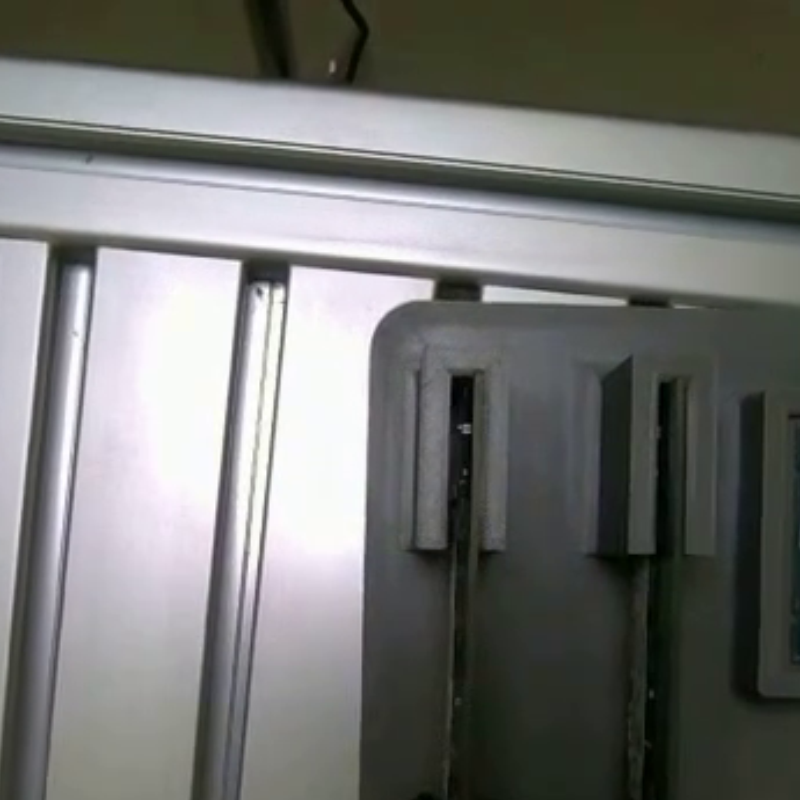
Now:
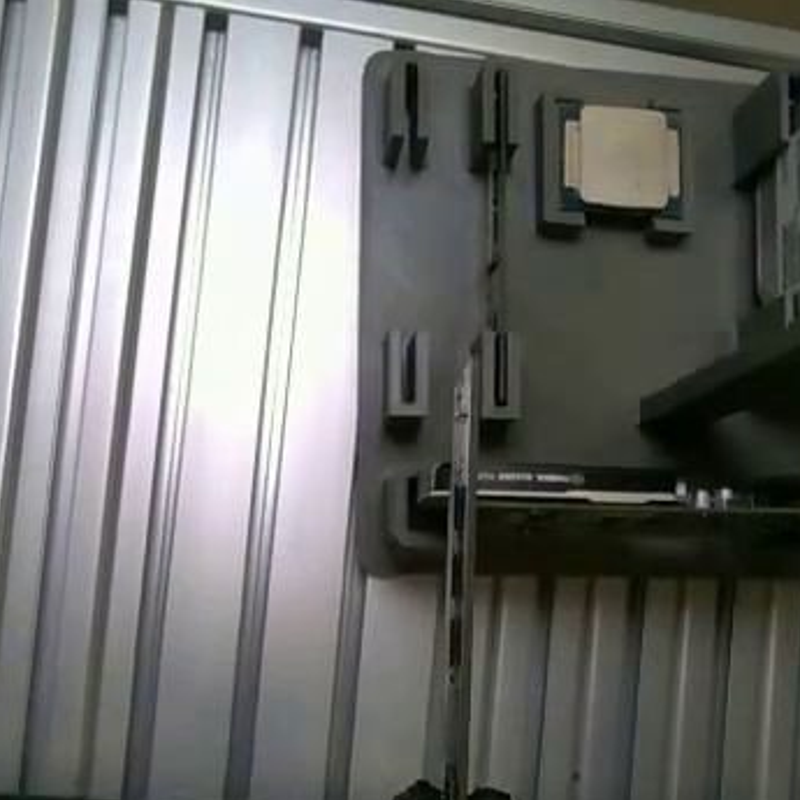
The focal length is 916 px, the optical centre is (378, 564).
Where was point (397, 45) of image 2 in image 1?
[442, 286]
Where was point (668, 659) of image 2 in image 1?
out of view
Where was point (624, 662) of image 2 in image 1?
out of view
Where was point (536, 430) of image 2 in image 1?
out of view
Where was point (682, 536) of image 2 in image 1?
out of view
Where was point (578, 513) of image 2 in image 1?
out of view
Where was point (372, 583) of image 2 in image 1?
out of view
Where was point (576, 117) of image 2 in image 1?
out of view
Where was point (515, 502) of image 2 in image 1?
out of view
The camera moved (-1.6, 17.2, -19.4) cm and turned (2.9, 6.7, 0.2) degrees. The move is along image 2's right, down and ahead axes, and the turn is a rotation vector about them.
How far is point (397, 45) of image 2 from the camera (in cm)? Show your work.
Same point in image 1: (442, 286)
Lens distortion: small
Corrected for the turn = (442, 286) rotated by (-2.9, -6.7, -0.2) degrees = (334, 336)
Parallax in y = 336 - 45 = 291 px
Pixels from centre = 336 - 564 = -228 px
Depth = (focal length × move down - pixels from centre × move ahead) / parallax = (916 × 17.2 - (-228) × (-19.4)) / 291 = (15755.2 - 4423.2) / 291 = 11332 / 291 = 38.9 cm
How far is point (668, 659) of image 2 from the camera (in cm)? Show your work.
Same point in image 1: out of view, so can't triangulate
Estimated depth ≈ 38.4 cm
